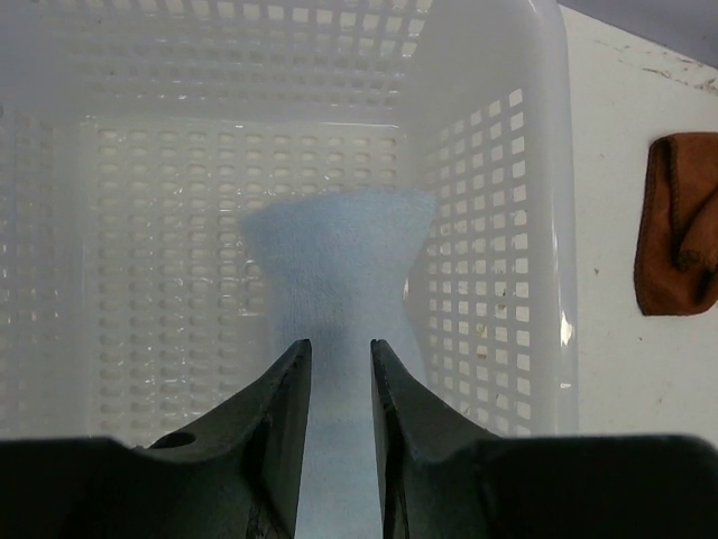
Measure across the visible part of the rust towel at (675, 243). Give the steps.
Real span ≈ 12.2 cm
Opposite edges: (675, 134), (675, 314)
Apparent span = 314 - 134 = 180 px
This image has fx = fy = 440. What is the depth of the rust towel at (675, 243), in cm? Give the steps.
Depth = focal length * real span / apparent span = 440 * 12.2 / 180 = 29.8 cm
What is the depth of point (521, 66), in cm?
17.8
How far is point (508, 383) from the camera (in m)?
0.19
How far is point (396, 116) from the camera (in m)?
0.26
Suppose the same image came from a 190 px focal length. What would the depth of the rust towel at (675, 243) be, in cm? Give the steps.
Depth = focal length * real span / apparent span = 190 * 12.2 / 180 = 12.9 cm
